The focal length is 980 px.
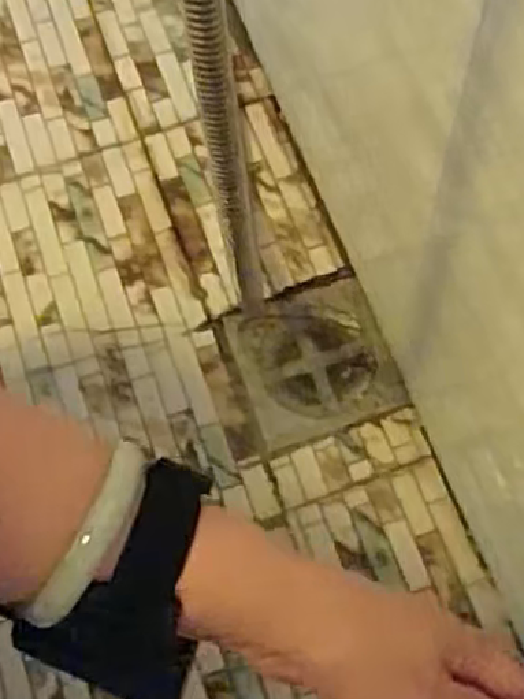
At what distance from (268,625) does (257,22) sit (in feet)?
1.852

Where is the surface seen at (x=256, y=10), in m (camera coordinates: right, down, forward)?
(-0.004, -0.273, 0.775)

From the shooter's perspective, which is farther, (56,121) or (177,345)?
(56,121)

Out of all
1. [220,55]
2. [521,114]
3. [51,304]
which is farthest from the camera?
[220,55]

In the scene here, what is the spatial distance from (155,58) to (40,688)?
0.455 meters

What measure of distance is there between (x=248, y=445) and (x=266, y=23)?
0.353 meters

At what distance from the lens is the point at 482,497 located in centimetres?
60.9

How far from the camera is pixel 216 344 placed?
65.6 centimetres

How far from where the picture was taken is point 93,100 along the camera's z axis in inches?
28.86

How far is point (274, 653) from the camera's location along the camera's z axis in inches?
13.61

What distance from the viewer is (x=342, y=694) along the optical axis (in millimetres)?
348

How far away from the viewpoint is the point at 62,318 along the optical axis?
66.3 cm

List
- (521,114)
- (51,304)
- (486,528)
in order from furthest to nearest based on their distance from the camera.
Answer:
(51,304) → (486,528) → (521,114)

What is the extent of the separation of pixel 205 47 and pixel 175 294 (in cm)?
21.1

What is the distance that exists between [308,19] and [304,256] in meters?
0.214

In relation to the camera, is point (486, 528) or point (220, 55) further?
point (220, 55)

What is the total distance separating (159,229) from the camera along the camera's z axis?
2.264ft

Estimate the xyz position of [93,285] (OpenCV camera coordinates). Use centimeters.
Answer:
(-11.5, -4.4, 67.1)

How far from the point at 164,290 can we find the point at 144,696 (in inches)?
13.11

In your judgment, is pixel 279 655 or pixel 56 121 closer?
pixel 279 655

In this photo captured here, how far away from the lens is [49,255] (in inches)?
26.80

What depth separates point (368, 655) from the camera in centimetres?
34.1

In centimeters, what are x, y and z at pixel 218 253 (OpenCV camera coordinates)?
(-3.0, -6.7, 68.1)
